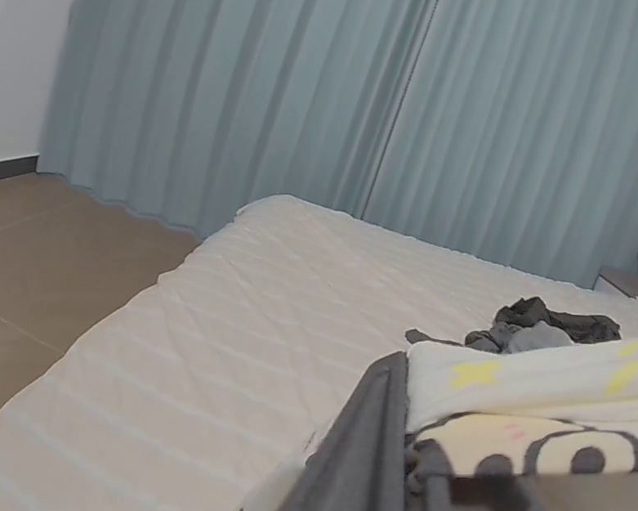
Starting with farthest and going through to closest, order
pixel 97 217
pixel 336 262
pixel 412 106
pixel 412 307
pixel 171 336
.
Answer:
pixel 97 217 → pixel 412 106 → pixel 336 262 → pixel 412 307 → pixel 171 336

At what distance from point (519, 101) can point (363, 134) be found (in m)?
0.727

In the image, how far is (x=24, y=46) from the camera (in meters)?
1.620

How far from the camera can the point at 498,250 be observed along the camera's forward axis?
189.8 centimetres

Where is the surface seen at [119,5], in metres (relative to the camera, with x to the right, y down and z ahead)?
(-1.001, -1.103, 1.728)

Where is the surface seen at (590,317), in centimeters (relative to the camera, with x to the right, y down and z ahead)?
(68.9, 19.6, 98.2)

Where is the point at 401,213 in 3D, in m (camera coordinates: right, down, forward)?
(0.368, -0.181, 1.893)

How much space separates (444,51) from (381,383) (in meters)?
1.841

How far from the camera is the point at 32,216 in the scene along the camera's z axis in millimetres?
1696

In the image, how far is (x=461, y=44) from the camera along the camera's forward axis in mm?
1598

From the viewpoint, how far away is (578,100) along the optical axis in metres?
1.609

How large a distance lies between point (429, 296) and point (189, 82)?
4.678ft

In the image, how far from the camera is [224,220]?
202.0cm

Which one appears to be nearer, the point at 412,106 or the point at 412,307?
the point at 412,307

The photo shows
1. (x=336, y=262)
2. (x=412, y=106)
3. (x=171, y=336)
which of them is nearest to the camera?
(x=171, y=336)

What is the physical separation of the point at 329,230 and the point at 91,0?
5.345ft

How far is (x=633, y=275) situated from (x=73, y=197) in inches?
113.52

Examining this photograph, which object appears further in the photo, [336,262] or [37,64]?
[37,64]

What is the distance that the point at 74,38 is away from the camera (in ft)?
5.928

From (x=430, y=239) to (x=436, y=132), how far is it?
49.4 centimetres

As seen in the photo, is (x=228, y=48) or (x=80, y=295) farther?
(x=228, y=48)

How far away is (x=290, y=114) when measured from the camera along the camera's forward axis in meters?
1.807

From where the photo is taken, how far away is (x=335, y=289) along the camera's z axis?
1.038 meters
